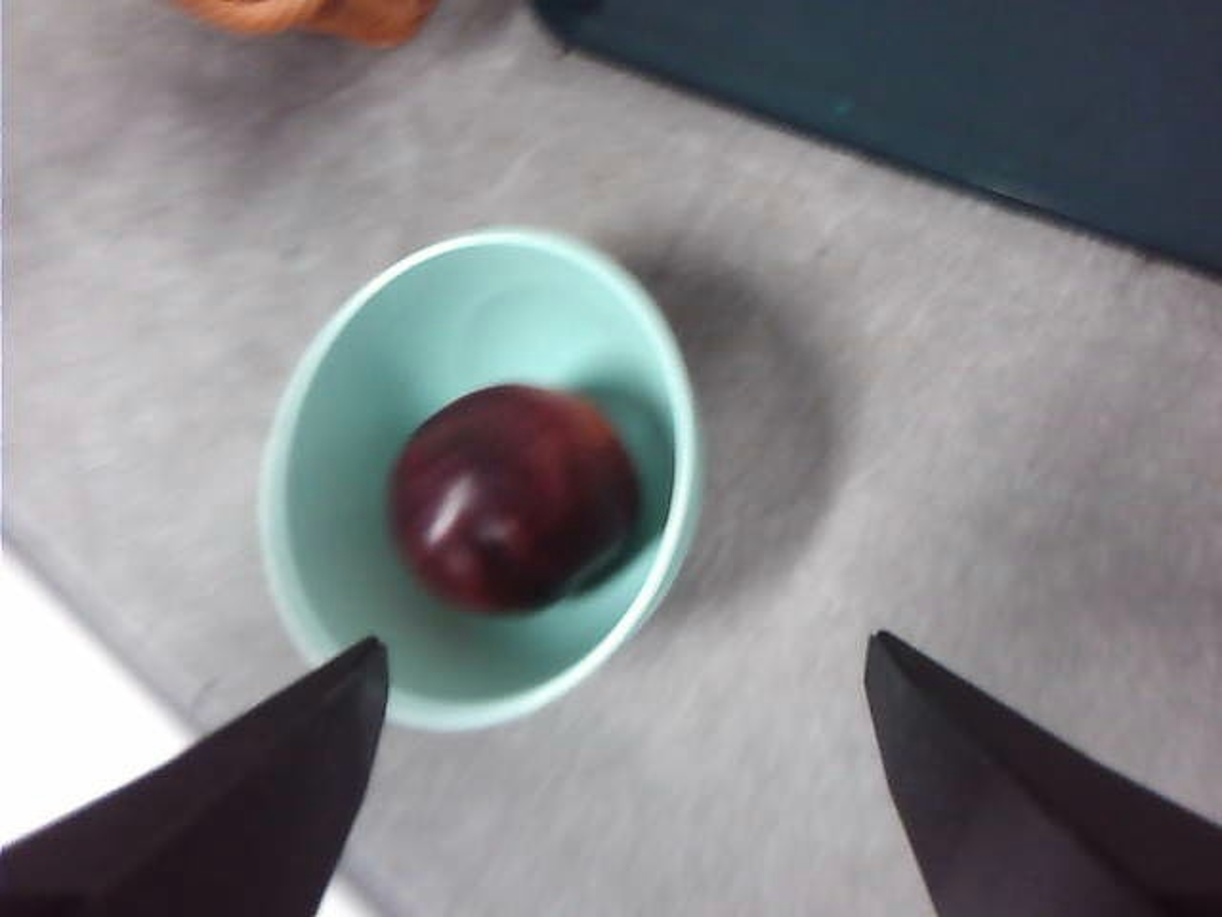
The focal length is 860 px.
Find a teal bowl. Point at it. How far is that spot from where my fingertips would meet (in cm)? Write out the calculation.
Where the fingertips would meet: at (633, 662), depth: about 12.3 cm
Teal bowl: at (489, 306), depth: about 25.0 cm
Forward = object depth - fingertip depth = 25.0 - 12.3 = 12.7 cm
Right of the fingertips: about -4.1 cm
Down from the fingertips: about -7.3 cm
Distance = sqrt(forward^2 + right^2 + down^2) = sqrt(12.7^2 + (-4.1)^2 + (-7.3)^2) = 15.2 cm
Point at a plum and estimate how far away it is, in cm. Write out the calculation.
Position in the image: (516, 495)
Edge pixels: (408, 564), (612, 428)
Apparent span = sqrt((612 - 408)^2 + (564 - 428)^2) = 245 px
True span: about 6.2 cm
Distance from the camera = focal length * true span / apparent span = 860 * 6.2 / 245 = 21.8 cm
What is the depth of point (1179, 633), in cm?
19.6
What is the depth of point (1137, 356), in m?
0.209
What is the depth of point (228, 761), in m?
0.087
